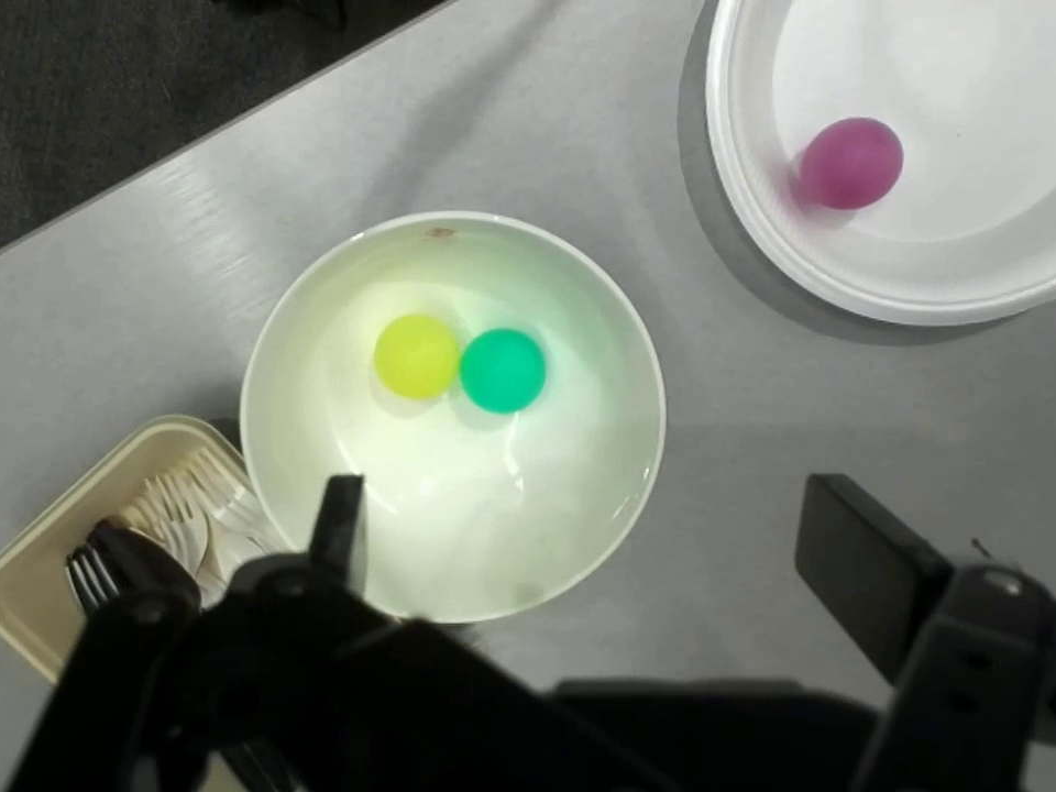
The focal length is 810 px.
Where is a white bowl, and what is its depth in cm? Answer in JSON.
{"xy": [465, 496], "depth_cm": 40.0}
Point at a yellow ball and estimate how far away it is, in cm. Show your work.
Position in the image: (416, 355)
Endpoints: (374, 346), (457, 367)
Apparent size = √((457 − 374)² + (367 − 346)²) = 86 px
Real size ≈ 3.9 cm
Depth = focal length × real size ÷ apparent size = 810 × 3.9 ÷ 86 = 36.7 cm
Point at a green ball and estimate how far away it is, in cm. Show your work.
Position in the image: (503, 371)
Endpoints: (460, 372), (546, 372)
Apparent size = 546 − 460 = 86 px
Real size ≈ 3.9 cm
Depth = focal length × real size ÷ apparent size = 810 × 3.9 ÷ 86 = 36.7 cm
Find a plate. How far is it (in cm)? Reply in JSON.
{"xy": [991, 197], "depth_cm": 37.8}
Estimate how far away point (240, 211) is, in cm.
38.8
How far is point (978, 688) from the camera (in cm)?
8.7
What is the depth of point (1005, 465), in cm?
41.3
